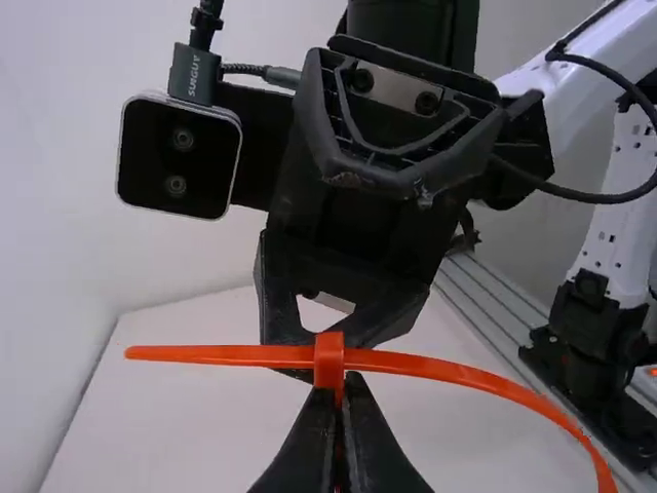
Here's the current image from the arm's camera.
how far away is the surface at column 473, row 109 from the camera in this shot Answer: about 12.8 centimeters
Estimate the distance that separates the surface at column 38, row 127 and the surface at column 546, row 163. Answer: about 85.0 centimeters
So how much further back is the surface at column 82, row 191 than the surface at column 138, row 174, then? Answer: about 63.9 centimeters
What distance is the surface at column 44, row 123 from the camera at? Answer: about 72.8 centimeters
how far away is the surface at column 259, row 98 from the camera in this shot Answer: about 16.2 centimeters
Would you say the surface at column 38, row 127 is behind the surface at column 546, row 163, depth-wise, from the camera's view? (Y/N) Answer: Y
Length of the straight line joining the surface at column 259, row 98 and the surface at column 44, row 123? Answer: about 77.8 centimeters
